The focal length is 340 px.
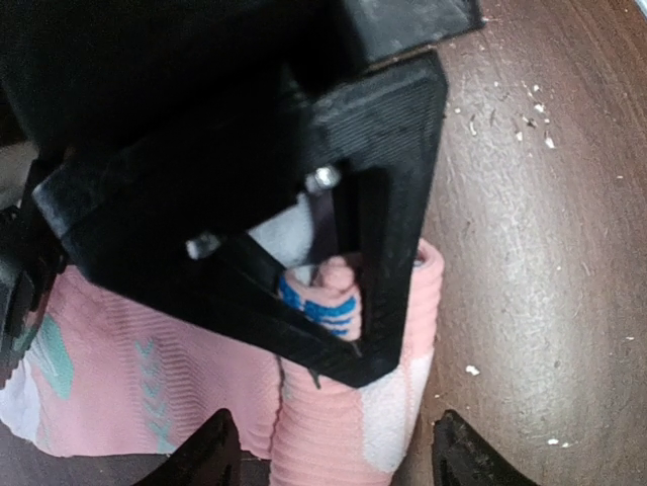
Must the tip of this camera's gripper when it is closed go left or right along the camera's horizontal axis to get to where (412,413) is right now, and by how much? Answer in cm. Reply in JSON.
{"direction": "right", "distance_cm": 2.3}

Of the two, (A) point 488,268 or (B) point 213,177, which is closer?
(B) point 213,177

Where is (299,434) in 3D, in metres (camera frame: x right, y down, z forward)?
(-0.010, 0.055, 0.093)

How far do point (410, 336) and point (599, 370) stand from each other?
0.087m

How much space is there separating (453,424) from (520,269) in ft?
0.191

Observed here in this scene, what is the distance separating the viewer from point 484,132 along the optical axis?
110 mm

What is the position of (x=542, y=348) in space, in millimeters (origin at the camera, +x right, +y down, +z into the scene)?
(76, 34, 104)

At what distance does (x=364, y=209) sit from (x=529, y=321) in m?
0.081

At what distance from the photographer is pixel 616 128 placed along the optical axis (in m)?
0.102

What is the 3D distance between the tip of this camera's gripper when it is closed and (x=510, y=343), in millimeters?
66

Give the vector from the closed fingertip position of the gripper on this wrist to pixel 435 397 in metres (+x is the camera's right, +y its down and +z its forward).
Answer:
(0.035, -0.003, 0.015)

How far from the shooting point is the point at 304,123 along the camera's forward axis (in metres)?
0.046

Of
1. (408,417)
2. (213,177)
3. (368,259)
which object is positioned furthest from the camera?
(408,417)

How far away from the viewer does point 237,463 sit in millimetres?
92

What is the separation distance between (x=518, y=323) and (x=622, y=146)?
8.9cm

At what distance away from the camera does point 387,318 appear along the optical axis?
78 millimetres

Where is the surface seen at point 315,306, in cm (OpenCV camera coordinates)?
(-0.4, 1.2, 7.7)

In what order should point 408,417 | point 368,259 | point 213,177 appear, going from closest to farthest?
point 213,177 → point 368,259 → point 408,417

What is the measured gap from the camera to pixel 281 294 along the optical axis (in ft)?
0.253

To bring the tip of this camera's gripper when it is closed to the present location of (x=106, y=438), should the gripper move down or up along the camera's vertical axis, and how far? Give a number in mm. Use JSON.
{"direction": "down", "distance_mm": 37}

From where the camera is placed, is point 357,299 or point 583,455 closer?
point 357,299

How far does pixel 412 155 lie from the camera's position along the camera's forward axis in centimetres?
5.4

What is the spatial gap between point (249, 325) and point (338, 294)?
22mm

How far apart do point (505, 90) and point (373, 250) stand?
9.5 centimetres

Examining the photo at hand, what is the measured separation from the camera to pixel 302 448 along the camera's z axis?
0.092 metres

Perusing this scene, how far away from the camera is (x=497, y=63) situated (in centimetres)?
11.1

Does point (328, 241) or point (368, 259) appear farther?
point (328, 241)
